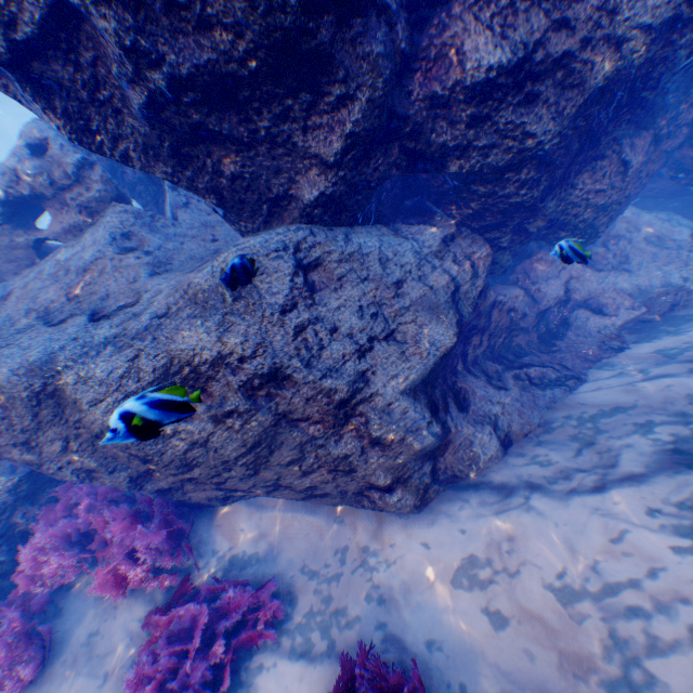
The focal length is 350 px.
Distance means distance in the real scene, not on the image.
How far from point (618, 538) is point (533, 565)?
79 cm

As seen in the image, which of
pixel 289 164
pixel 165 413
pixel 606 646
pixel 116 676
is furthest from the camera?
pixel 116 676

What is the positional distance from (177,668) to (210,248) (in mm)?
5158

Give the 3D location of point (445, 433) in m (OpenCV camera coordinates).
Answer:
(1.26, 1.10, 4.39)

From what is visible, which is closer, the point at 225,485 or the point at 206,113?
the point at 206,113

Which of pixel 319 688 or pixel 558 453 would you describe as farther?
pixel 558 453

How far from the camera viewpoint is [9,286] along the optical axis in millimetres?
5430

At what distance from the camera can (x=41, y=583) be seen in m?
4.93

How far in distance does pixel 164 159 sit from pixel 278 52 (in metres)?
1.52

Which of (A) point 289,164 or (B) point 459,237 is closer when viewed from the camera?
(A) point 289,164

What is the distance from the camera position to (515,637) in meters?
2.98

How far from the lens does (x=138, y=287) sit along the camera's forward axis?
14.1 feet

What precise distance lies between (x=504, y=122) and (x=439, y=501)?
4.52m

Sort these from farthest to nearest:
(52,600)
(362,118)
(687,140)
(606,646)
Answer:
(687,140)
(52,600)
(362,118)
(606,646)

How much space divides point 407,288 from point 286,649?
445 cm

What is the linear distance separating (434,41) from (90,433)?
5526 millimetres

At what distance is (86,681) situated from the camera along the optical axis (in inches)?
164

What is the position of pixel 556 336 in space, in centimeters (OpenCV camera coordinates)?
(415, -20, 687)

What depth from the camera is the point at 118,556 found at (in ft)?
15.1

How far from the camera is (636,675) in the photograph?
241cm

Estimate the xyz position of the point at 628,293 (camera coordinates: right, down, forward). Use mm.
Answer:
(5609, -1044, 6891)

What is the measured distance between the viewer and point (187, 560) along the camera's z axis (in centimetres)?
490

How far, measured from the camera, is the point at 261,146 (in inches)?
133
